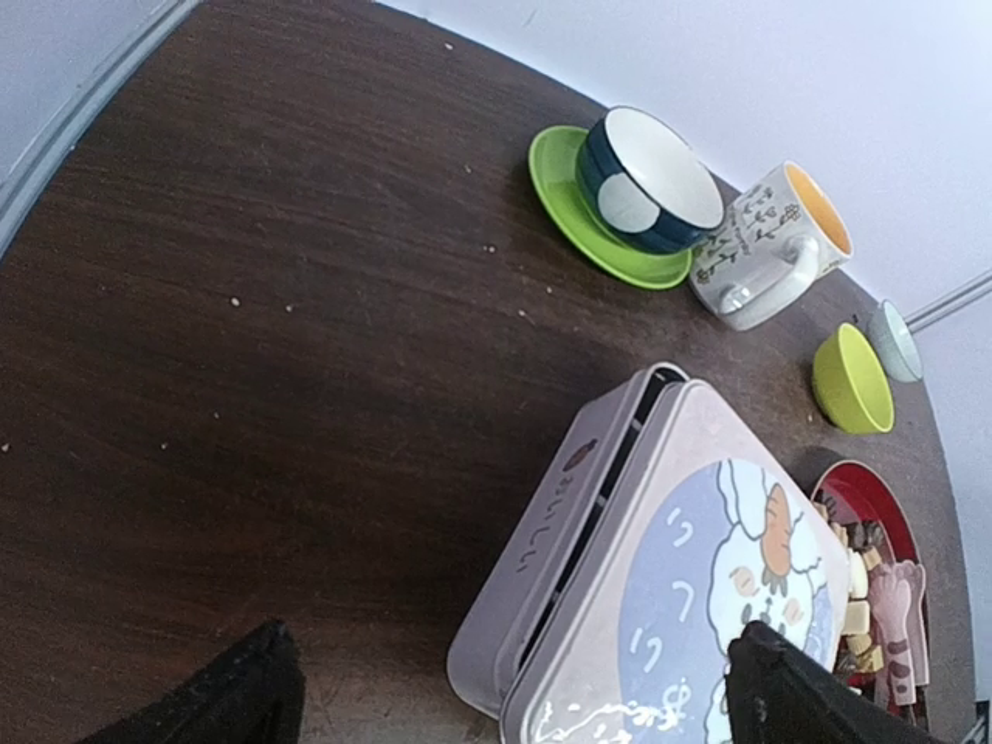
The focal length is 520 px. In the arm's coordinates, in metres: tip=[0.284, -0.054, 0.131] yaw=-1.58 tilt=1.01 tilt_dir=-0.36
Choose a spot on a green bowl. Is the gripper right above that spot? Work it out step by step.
Green bowl: at (853, 391)
Spot straight below the gripper: (368, 643)
Error right in the image ≈ 0.381 m
Error up in the image ≈ 0.188 m
Image right, in the arm's axes = (cos(yaw), sin(yaw)) = (cos(-1.58), sin(-1.58)) = (-0.009, -1.000)
Image up, in the arm's axes = (-sin(yaw), cos(yaw)) = (1.000, -0.009)
Move = error right × image right + error up × image up = 0.381 × (-0.009, -1.000) + 0.188 × (1.000, -0.009) = (0.185, -0.383) m
Target = tip + move = (0.284, -0.054) + (0.185, -0.383) = (0.469, -0.437) m
Distance to move = √(0.185² + (-0.383)²) = 0.425 m
Lined up (within 0.02 m)? 0.425 ≥ 0.02, so no
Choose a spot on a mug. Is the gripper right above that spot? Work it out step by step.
Mug: at (780, 239)
Spot straight below the gripper: (368, 643)
Error right in the image ≈ 0.227 m
Error up in the image ≈ 0.249 m
Image right, in the arm's axes = (cos(yaw), sin(yaw)) = (cos(-1.58), sin(-1.58)) = (-0.009, -1.000)
Image up, in the arm's axes = (-sin(yaw), cos(yaw)) = (1.000, -0.009)
Move = error right × image right + error up × image up = 0.227 × (-0.009, -1.000) + 0.249 × (1.000, -0.009) = (0.247, -0.229) m
Target = tip + move = (0.284, -0.054) + (0.247, -0.229) = (0.531, -0.283) m
Distance to move = √(0.247² + (-0.229)²) = 0.337 m
Lined up (within 0.02 m)? 0.337 ≥ 0.02, so no
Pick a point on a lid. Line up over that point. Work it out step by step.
Lid: at (707, 546)
Spot straight below the gripper: (368, 643)
Error right in the image ≈ 0.117 m
Error up in the image ≈ 0.039 m
Image right, in the arm's axes = (cos(yaw), sin(yaw)) = (cos(-1.58), sin(-1.58)) = (-0.009, -1.000)
Image up, in the arm's axes = (-sin(yaw), cos(yaw)) = (1.000, -0.009)
Move = error right × image right + error up × image up = 0.117 × (-0.009, -1.000) + 0.039 × (1.000, -0.009) = (0.038, -0.117) m
Target = tip + move = (0.284, -0.054) + (0.038, -0.117) = (0.322, -0.171) m
Distance to move = √(0.038² + (-0.117)²) = 0.123 m
Lined up already (within 0.02 m)? 0.123 ≥ 0.02, so no
